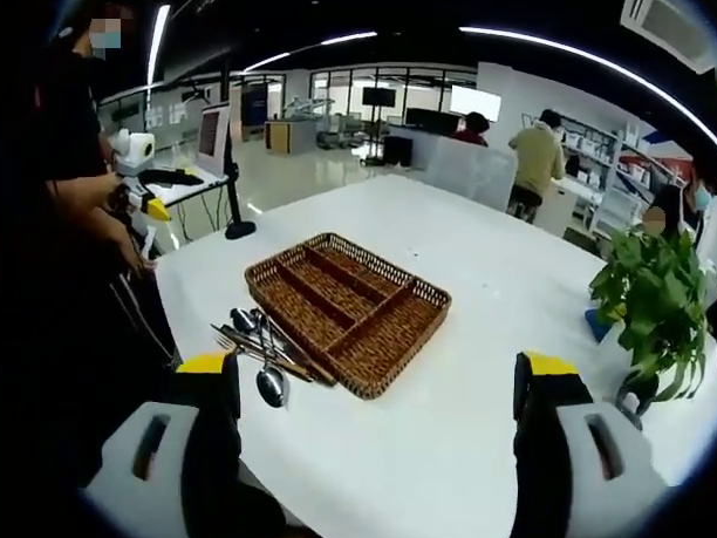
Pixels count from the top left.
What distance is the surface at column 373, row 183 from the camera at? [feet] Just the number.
3.7
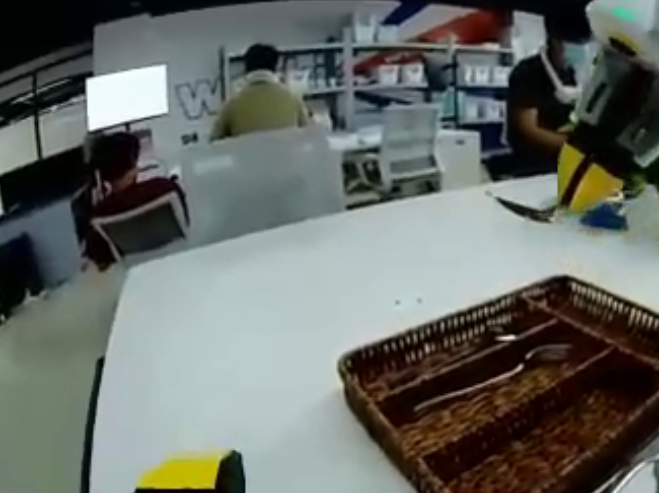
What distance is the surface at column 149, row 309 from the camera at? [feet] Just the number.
2.5
